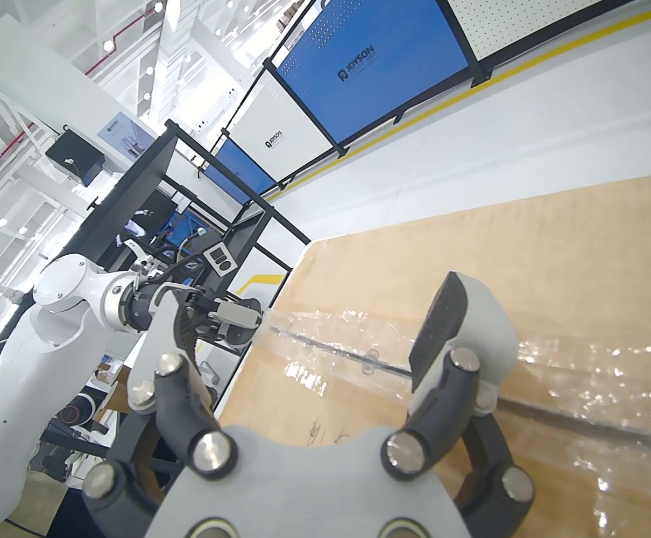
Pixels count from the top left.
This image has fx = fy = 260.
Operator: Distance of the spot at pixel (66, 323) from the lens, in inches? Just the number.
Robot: 11.8
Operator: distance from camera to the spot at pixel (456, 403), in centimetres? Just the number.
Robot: 6.8
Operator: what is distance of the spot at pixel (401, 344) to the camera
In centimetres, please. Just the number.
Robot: 15.0
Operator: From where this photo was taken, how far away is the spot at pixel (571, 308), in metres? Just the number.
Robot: 0.103
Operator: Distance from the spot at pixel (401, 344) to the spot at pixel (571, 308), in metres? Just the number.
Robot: 0.080
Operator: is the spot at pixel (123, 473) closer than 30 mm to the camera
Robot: Nope.
